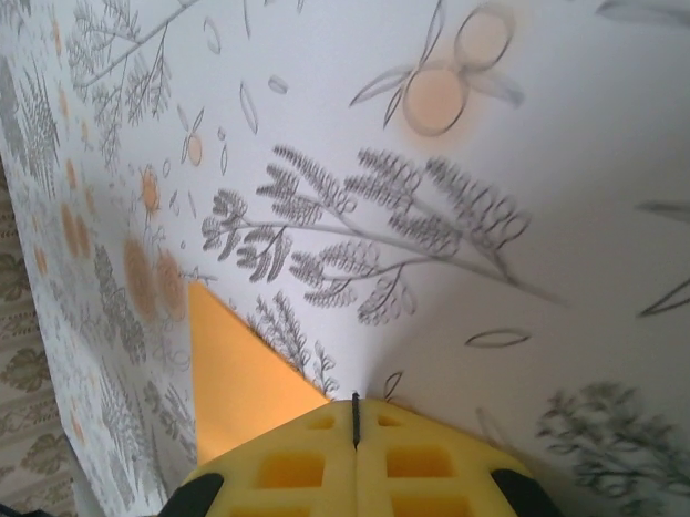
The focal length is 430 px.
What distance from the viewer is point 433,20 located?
0.06 metres

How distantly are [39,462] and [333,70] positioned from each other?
2.675 feet

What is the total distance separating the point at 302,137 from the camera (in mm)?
93

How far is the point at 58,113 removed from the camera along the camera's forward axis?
0.866ft

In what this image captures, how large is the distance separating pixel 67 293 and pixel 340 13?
38.7cm

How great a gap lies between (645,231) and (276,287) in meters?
0.08

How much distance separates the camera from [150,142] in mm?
159

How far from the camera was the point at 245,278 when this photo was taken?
12.4 centimetres

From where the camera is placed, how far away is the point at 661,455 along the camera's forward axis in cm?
5.3

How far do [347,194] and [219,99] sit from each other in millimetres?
54

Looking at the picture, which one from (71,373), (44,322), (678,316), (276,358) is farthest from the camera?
(44,322)

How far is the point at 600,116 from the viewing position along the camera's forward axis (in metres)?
0.05

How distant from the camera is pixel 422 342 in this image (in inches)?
3.10

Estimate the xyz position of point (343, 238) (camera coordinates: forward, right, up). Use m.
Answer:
(0.089, 0.000, 0.004)

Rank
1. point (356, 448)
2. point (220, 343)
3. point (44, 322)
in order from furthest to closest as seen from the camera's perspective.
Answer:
point (44, 322)
point (220, 343)
point (356, 448)

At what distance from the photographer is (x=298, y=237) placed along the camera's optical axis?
0.10 meters

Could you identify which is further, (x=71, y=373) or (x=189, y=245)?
(x=71, y=373)

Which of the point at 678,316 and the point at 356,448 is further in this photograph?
the point at 356,448

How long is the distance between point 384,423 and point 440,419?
1.0cm

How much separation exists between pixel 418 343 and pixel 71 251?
32.1 centimetres

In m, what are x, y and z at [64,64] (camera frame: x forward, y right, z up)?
(0.230, -0.150, 0.104)

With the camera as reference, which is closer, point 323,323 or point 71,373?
point 323,323

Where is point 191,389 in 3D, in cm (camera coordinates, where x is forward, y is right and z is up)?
(17.8, -6.3, -5.4)
